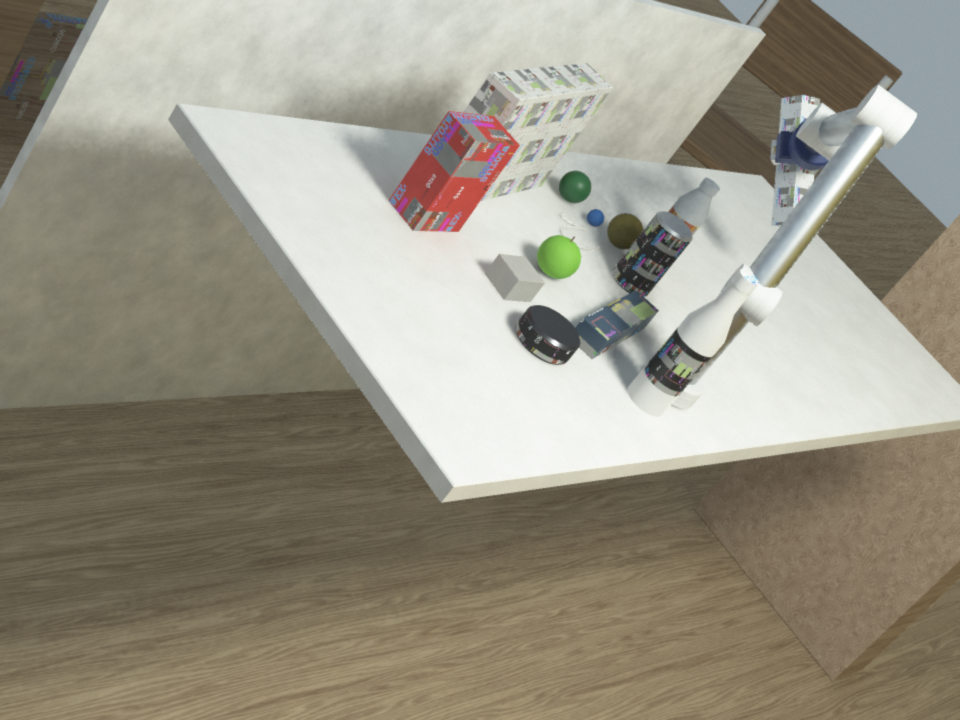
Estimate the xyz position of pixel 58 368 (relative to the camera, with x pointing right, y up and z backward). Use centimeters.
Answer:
(-70.3, -1.4, -263.1)

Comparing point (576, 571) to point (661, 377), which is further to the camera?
point (576, 571)

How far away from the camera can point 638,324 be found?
87.93 inches

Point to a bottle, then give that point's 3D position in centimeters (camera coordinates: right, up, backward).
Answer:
[689, 348], at (27.4, 1.5, -206.1)

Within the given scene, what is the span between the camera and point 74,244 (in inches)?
95.33

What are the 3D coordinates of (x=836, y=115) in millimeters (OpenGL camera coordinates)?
(495, 339, -2189)

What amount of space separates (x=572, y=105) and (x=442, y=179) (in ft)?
1.035

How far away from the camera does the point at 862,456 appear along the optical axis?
3.394 m

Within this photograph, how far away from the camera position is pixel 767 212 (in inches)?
118.00

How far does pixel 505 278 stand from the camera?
6.972 feet

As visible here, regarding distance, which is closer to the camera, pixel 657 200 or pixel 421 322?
pixel 421 322

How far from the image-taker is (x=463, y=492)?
1763mm

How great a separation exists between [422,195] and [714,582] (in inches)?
65.38

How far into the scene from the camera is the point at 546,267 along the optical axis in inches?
87.95

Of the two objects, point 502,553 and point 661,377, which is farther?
point 502,553

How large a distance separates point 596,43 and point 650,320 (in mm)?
736

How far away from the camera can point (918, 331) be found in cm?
330.4

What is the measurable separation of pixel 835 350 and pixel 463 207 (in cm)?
82.9
